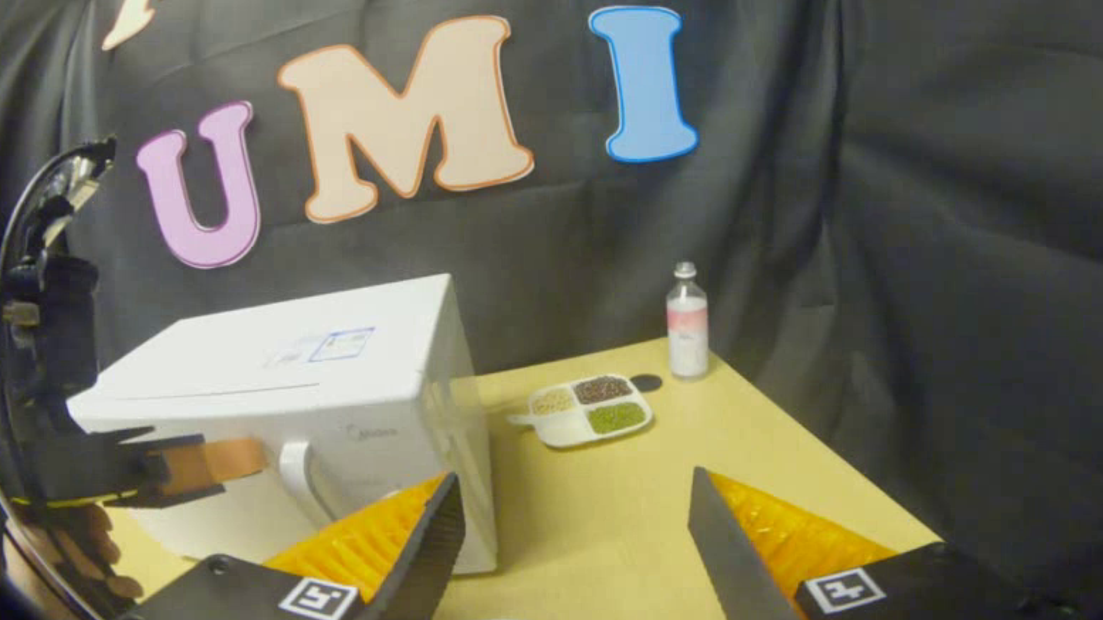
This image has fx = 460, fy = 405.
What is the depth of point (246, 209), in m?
0.619
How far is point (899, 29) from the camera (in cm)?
53.2
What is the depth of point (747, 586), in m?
0.080
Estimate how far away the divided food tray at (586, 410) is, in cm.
67.1
